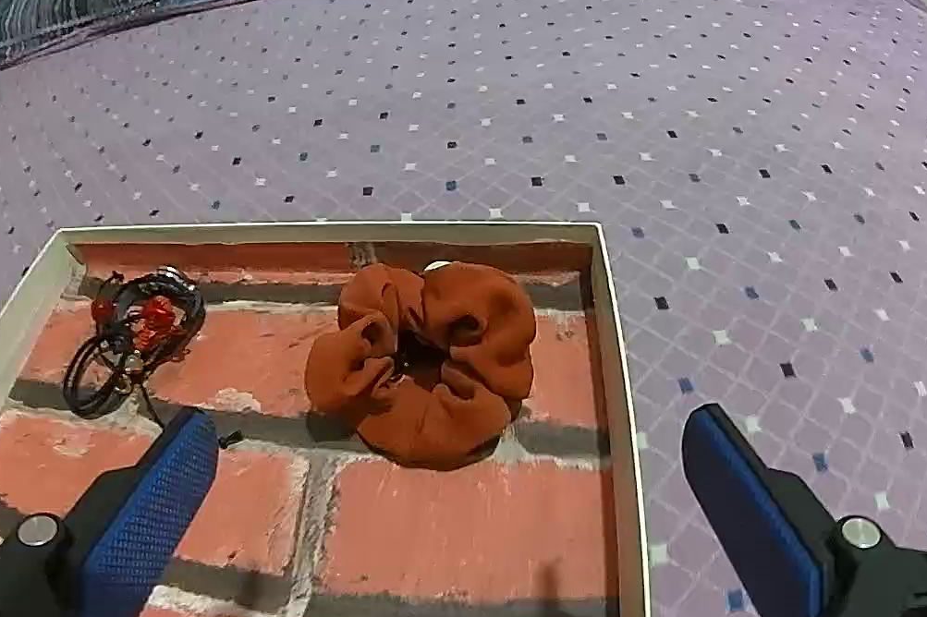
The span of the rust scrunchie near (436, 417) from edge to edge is 8 centimetres.
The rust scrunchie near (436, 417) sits 21 centimetres from the camera.
